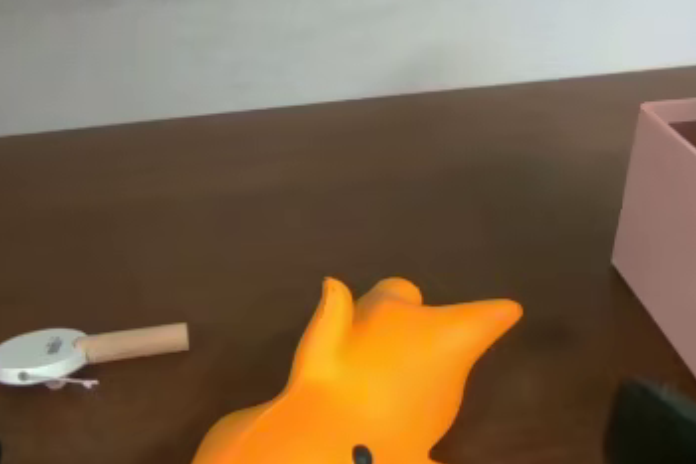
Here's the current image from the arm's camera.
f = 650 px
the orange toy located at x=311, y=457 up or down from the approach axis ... down
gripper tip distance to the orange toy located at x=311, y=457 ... 131 mm
